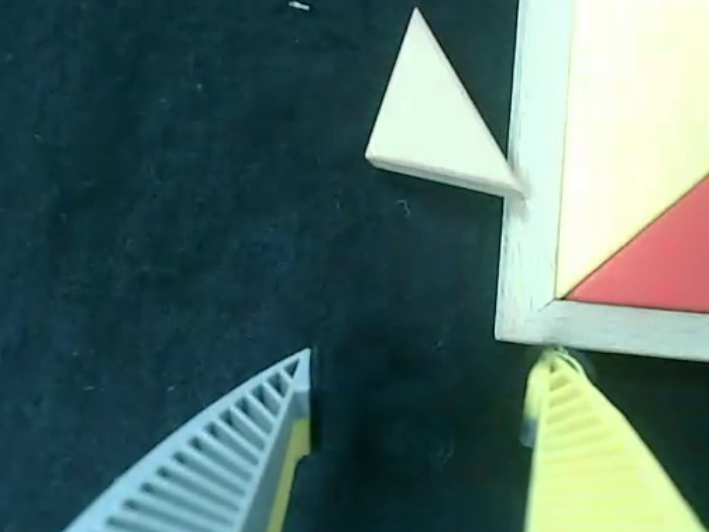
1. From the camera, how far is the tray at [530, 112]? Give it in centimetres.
~13.5 centimetres
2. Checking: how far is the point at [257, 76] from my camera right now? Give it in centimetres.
~14.4 centimetres
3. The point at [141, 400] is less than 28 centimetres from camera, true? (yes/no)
Yes
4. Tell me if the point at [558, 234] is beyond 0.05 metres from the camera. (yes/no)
Yes
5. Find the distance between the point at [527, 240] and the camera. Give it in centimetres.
~13.2 centimetres
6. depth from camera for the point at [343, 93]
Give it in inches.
~5.6 inches
